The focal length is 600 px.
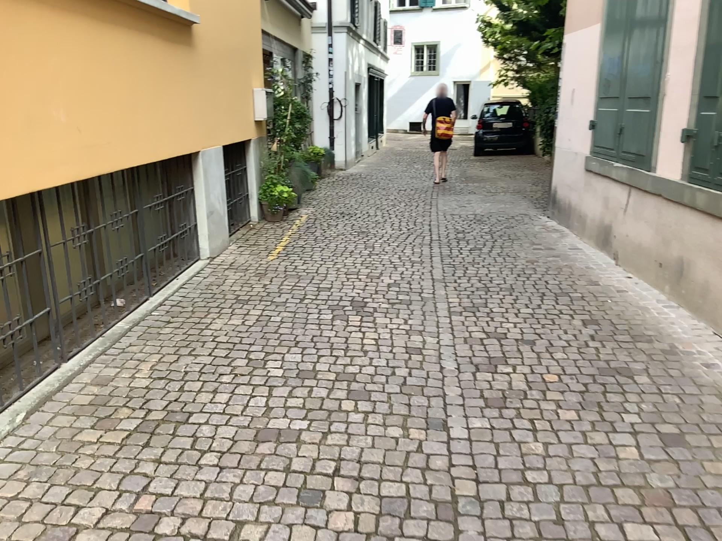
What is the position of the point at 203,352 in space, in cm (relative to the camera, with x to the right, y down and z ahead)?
(-90, 48, 355)

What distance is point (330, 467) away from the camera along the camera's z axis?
2.47 m

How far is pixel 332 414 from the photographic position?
289 cm

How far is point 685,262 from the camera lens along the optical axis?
4180 mm

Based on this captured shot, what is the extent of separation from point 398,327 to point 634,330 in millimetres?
1531

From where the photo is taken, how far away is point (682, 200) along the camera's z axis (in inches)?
167

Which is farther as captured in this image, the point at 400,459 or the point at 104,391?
the point at 104,391

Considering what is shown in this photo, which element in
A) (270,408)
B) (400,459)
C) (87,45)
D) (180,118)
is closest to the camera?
(400,459)

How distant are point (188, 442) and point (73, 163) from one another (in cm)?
162

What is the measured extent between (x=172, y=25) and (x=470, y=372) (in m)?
3.35

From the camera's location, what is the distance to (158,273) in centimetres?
454

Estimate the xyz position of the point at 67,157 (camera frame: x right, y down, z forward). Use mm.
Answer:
(-1492, -587, 3115)

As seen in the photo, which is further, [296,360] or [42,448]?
[296,360]

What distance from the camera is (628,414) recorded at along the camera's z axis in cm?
286

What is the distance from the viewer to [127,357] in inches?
136

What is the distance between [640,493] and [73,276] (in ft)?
10.1

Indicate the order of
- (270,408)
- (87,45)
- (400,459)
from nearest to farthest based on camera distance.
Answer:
(400,459) → (270,408) → (87,45)

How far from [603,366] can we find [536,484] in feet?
4.09

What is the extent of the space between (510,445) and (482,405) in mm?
360

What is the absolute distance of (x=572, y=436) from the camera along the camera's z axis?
8.82 ft

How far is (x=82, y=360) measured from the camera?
3.36 m

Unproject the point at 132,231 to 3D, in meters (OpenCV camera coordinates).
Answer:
(-1.52, -0.27, 4.11)

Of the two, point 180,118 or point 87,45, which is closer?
point 87,45
